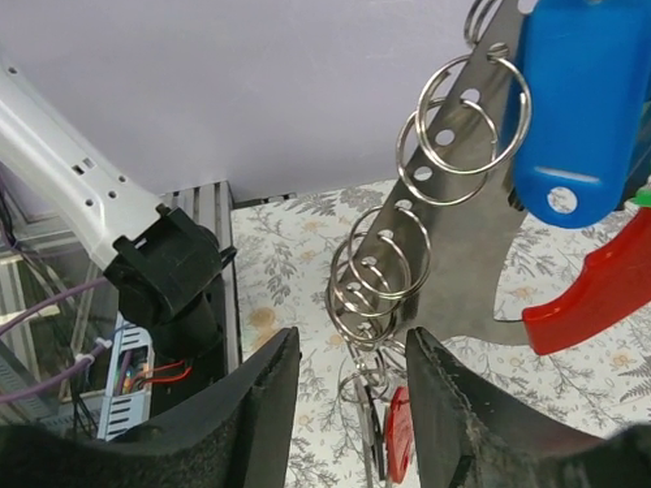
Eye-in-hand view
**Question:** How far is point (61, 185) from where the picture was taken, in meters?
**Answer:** about 0.400 m

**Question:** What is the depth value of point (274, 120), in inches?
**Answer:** about 28.4 in

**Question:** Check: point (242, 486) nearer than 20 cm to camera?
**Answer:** yes

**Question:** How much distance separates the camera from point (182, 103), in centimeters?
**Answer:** about 68.8 cm

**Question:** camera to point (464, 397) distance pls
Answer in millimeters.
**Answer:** about 90 mm

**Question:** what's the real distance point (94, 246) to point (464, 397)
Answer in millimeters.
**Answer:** about 382 mm

